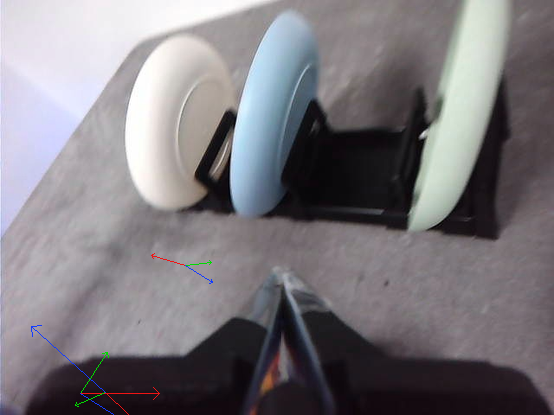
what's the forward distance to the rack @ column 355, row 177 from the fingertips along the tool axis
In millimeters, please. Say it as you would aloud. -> Two hundred ninety-three millimetres
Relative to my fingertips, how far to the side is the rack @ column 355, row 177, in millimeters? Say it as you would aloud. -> Seventy-nine millimetres right
